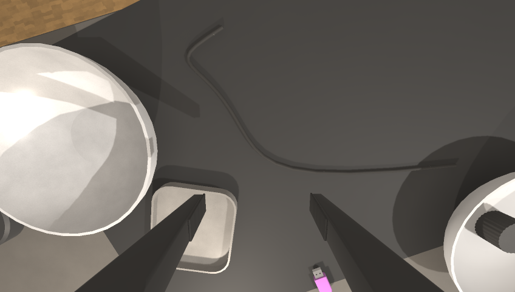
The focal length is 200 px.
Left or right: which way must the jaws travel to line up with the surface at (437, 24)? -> right
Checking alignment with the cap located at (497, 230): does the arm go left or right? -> right
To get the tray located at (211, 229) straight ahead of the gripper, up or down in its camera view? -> down
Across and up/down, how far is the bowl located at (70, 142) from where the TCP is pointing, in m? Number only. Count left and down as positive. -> +0.231, -0.023
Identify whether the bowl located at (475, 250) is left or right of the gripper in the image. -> right
